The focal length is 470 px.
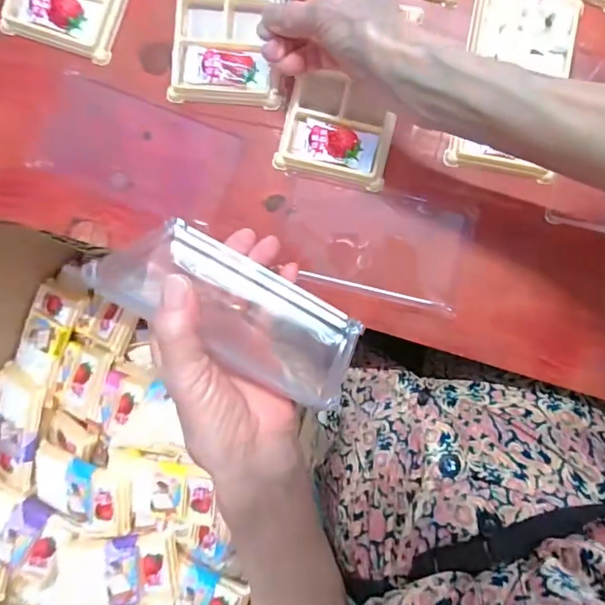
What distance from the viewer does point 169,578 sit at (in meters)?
0.606

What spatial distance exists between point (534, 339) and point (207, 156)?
0.278 metres

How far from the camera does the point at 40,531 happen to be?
645mm

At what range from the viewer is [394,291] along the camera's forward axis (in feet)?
1.124

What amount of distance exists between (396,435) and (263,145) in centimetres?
24.9

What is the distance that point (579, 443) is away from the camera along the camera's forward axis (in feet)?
1.068

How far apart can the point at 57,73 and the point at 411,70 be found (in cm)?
27.1

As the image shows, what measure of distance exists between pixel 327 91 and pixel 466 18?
12.2 centimetres

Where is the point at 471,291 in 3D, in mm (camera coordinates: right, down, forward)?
(126, -10, 329)

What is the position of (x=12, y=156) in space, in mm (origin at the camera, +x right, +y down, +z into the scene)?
(-205, -109, 361)

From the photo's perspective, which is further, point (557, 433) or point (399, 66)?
point (557, 433)

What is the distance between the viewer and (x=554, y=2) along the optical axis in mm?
294

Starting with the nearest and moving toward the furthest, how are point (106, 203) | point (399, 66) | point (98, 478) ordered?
point (399, 66) → point (106, 203) → point (98, 478)

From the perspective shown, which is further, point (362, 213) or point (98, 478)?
point (98, 478)

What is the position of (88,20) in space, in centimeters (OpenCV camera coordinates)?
(-15.2, -20.7, 34.2)

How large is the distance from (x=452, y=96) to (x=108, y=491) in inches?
22.58

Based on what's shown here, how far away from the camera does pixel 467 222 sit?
32.0 cm

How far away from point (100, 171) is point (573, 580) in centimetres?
38.7

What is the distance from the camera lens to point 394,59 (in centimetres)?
22.4

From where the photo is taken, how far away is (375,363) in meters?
0.441

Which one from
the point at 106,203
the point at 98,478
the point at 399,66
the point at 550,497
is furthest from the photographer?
the point at 98,478

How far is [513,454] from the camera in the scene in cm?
32.8

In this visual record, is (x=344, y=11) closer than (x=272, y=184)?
Yes
